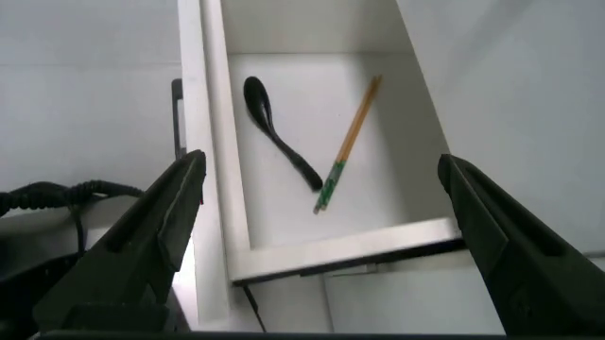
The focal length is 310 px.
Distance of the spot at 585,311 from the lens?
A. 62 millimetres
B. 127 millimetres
A
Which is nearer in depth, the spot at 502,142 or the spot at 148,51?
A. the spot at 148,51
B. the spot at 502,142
B
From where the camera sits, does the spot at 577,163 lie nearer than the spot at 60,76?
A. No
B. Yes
B
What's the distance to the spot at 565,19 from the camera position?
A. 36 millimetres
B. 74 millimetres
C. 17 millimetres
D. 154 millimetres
D
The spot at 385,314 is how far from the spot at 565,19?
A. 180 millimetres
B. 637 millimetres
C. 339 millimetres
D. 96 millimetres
C
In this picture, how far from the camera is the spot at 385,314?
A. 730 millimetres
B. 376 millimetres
B
